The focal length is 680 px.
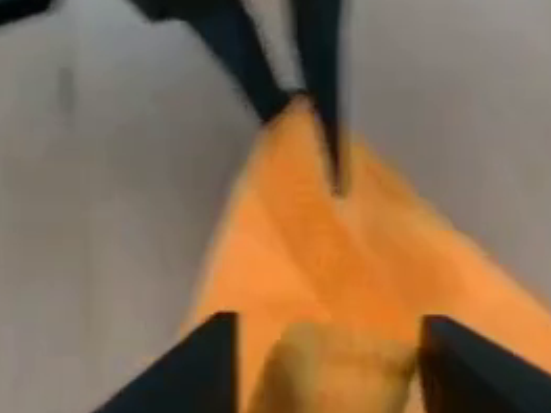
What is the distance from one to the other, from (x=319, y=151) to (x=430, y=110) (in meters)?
0.068

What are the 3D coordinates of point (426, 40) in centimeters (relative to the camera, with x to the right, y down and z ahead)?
(5.9, -6.4, 26.5)

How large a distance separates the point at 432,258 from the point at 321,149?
4.8cm

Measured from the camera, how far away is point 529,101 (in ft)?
0.818

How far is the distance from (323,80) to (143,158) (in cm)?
6.9

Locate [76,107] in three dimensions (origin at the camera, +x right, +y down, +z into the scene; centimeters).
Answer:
(-6.7, -3.3, 23.3)

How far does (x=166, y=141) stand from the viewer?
0.227m

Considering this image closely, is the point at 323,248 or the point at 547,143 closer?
the point at 323,248

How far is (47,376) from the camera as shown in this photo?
0.178 metres

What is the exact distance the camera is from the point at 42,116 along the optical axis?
0.230 metres

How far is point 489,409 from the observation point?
0.077m

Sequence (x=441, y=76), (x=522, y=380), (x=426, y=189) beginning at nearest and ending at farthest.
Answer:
(x=522, y=380), (x=426, y=189), (x=441, y=76)

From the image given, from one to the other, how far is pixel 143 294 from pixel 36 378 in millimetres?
36

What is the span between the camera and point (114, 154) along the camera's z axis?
222 millimetres

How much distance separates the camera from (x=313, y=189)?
201 millimetres

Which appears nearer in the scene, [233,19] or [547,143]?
[233,19]

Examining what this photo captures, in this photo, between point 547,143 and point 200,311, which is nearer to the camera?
point 200,311

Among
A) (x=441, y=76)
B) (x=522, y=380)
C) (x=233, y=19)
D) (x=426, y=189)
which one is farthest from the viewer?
(x=441, y=76)

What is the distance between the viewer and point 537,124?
0.243 m

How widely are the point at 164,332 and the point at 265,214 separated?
45mm

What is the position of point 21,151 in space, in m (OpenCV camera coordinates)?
(-0.081, -0.017, 0.221)

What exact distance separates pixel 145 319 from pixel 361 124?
0.101m

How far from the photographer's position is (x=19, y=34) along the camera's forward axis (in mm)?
252
